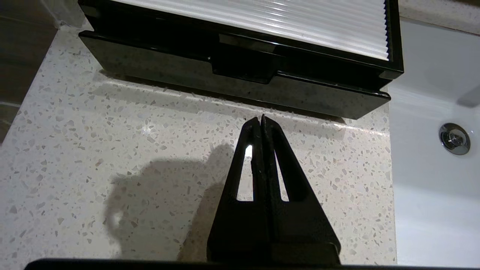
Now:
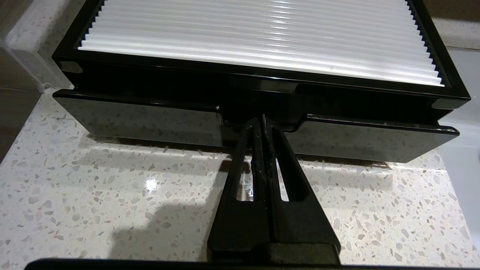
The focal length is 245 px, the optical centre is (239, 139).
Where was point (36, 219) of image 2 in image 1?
[63, 133]
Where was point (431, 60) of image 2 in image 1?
[386, 37]
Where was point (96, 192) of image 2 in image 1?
[108, 117]
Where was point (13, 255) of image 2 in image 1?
[49, 157]
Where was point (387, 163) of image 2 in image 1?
[344, 119]
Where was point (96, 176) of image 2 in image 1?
[108, 105]
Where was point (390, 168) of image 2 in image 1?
[345, 123]
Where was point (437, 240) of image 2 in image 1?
[366, 179]
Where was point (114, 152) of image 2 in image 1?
[123, 87]
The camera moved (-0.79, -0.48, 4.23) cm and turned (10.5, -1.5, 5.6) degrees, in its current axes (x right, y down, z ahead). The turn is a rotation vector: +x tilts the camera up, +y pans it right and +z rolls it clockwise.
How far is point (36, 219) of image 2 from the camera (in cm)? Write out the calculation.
In image 1: (63, 133)
Lens distortion: small
Corrected for the turn = (63, 133) rotated by (-10.5, 1.5, -5.6) degrees = (72, 195)
Shift in x = 72 − 36 = 36 px
Pixels from centre = 72 − 239 = -167 px
Depth = (focal length × move right − pixels from centre × move ahead) ÷ shift = (245 × (-0.79) − (-167) × 4.23) ÷ 36 = (-193.55 − (-706.41)) ÷ 36 = 512.86 ÷ 36 = 14.2 cm
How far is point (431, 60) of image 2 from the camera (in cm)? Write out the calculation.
In image 1: (386, 37)
Lens distortion: small
Corrected for the turn = (386, 37) rotated by (-10.5, 1.5, -5.6) degrees = (377, 72)
Shift in x = 377 − 431 = -54 px
Pixels from centre = 377 − 239 = 138 px
Depth = (focal length × move right − pixels from centre × move ahead) ÷ shift = (245 × (-0.79) − 138 × 4.23) ÷ (-54) = (-193.55 − 583.74) ÷ (-54) = -777.29 ÷ (-54) = 14.4 cm
